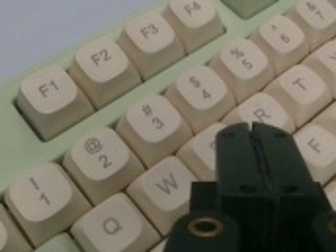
In terms of distance to the camera, between the spot at pixel (327, 22) and the spot at pixel (77, 188) the larger belongs to the spot at pixel (327, 22).
The spot at pixel (242, 237) sits 74 millimeters from the camera.
By my estimate, the spot at pixel (242, 147) is 86 millimeters from the camera.
Measured from the camera, the closer of the spot at pixel (165, 131) and the spot at pixel (184, 48) is the spot at pixel (165, 131).
By my estimate, the spot at pixel (114, 85) is 137 millimeters from the camera.
